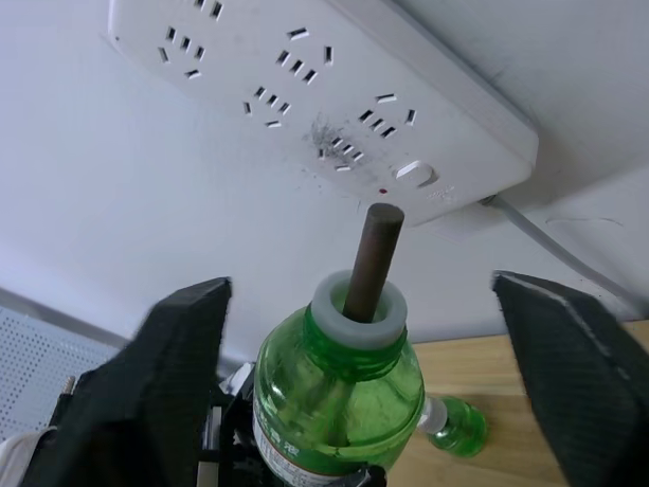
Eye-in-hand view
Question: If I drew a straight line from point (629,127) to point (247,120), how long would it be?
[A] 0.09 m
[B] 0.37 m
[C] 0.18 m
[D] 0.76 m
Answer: C

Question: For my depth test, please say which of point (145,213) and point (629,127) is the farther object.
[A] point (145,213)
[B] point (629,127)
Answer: A

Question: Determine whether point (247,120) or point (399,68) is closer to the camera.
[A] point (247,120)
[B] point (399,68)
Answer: B

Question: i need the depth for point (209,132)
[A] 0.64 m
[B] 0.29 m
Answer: B

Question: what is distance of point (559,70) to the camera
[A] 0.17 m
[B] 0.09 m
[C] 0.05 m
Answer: A

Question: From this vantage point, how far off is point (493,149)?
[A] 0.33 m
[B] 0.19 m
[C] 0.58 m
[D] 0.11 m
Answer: B

